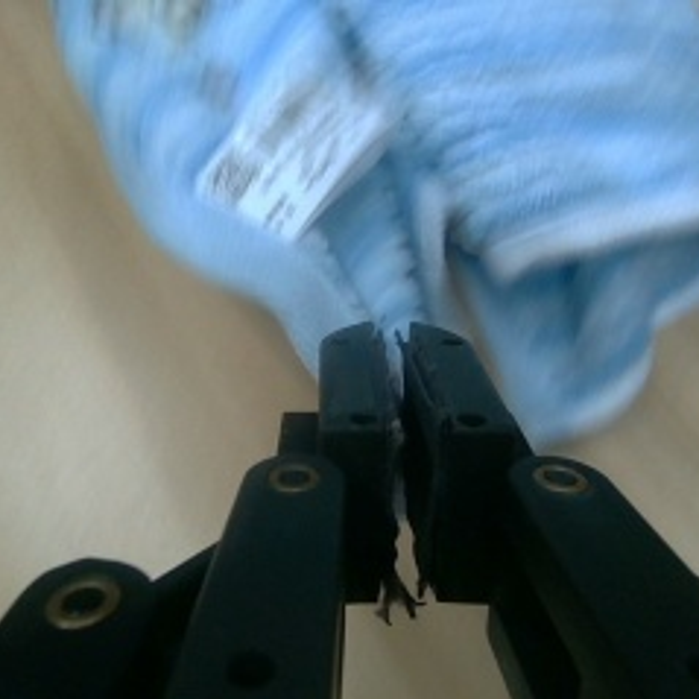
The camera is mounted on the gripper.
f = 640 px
**Question:** Grasp planning: width of the label seen at 302,141?
**Answer:** 3.6 cm

